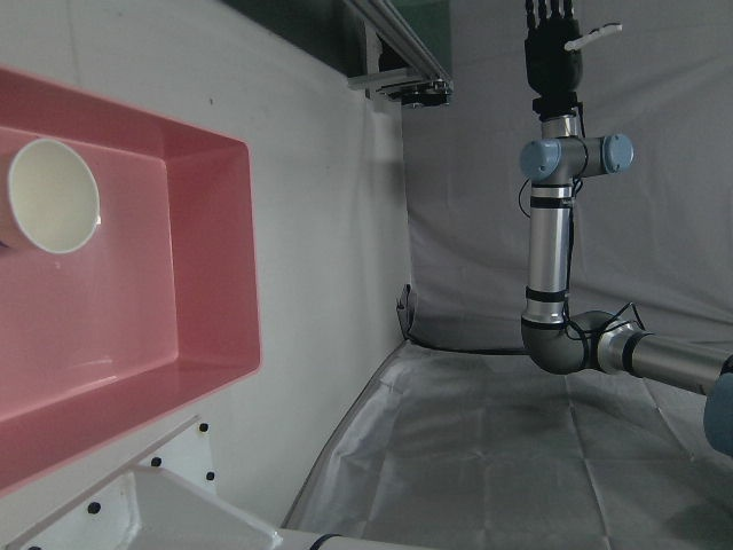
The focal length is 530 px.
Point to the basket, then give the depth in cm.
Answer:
[217, 262], 57.1 cm

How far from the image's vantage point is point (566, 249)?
104.2 centimetres

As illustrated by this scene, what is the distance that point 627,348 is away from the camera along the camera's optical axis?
1.047 metres

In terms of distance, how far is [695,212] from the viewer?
137.9 cm

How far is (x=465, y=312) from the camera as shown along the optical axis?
1641 millimetres

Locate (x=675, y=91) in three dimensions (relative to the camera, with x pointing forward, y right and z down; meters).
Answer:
(1.344, 0.783, -0.468)

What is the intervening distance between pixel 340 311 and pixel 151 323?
55.4 cm

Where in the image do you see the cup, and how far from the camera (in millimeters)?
[52,212], 378 millimeters

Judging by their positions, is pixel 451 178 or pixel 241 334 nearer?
pixel 241 334

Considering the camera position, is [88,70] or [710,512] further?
[710,512]

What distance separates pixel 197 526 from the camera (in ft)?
1.599

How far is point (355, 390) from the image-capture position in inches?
45.72

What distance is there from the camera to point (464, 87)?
1514 mm

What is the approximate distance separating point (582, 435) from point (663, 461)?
0.150 metres

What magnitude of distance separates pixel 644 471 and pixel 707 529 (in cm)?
15.6

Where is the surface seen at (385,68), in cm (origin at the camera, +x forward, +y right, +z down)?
(117.6, 3.8, -45.9)

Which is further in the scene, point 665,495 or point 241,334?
point 665,495

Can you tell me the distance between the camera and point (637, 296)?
4.786 ft

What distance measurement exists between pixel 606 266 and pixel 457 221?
435mm
